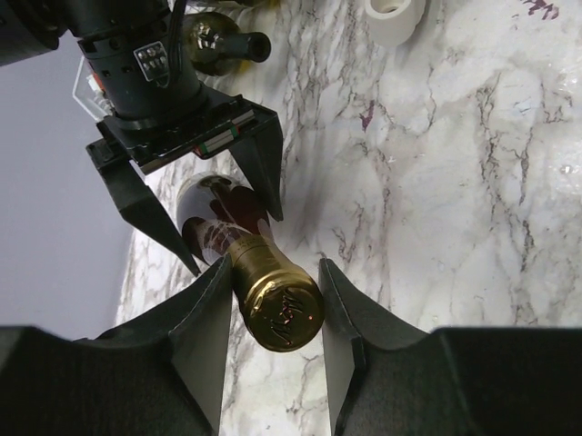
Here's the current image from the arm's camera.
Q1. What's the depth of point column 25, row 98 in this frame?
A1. Around 55.8 cm.

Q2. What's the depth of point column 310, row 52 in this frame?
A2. Around 38.2 cm.

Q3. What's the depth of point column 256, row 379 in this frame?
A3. Around 36.0 cm.

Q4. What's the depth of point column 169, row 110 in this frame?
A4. Around 21.8 cm.

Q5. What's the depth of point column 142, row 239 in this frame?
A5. Around 64.5 cm.

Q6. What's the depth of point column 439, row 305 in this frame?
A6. Around 23.9 cm.

